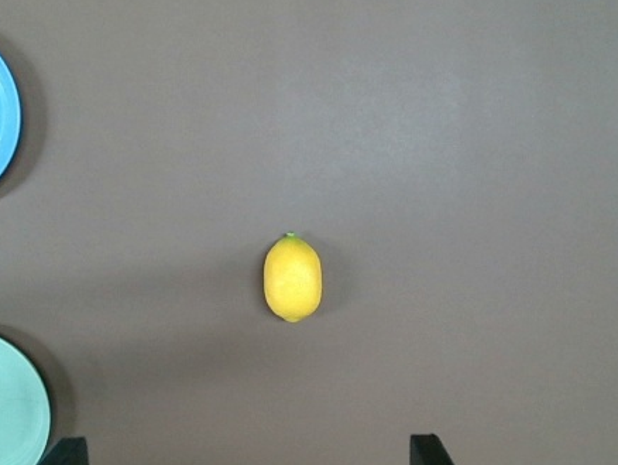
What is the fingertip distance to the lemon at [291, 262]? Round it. 38 centimeters
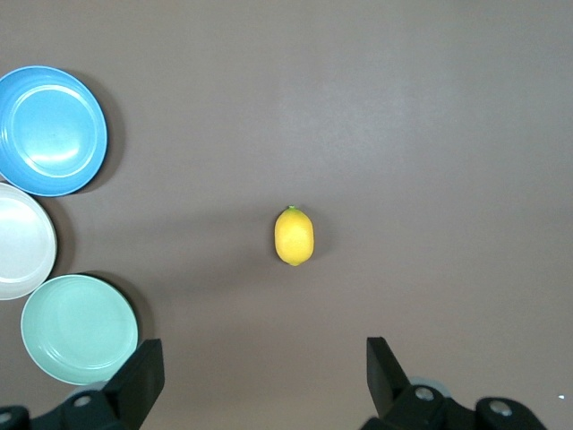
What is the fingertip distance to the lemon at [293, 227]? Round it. 35 centimeters
